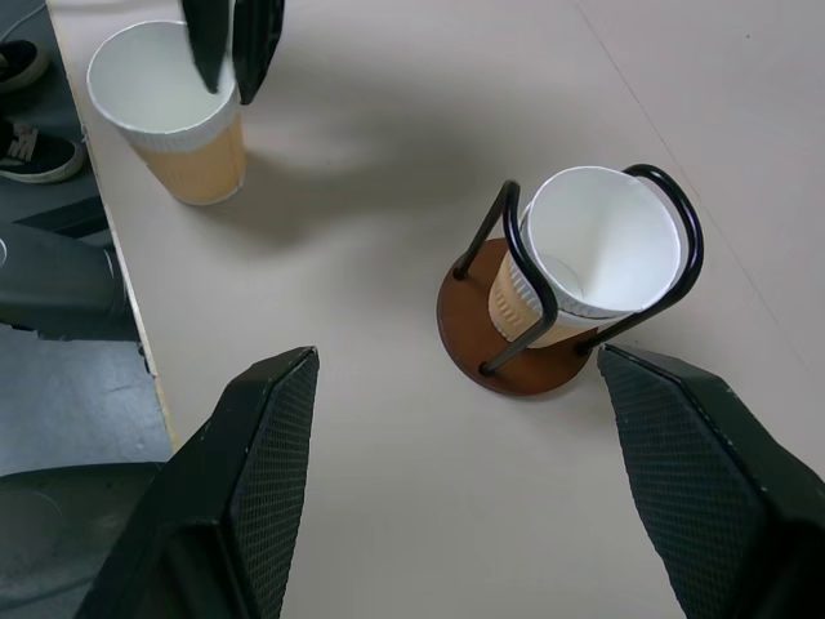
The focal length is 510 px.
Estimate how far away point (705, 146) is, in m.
0.41
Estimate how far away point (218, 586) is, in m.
0.06
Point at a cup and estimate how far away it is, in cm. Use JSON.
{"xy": [152, 65], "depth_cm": 27.5}
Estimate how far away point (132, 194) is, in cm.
32.8
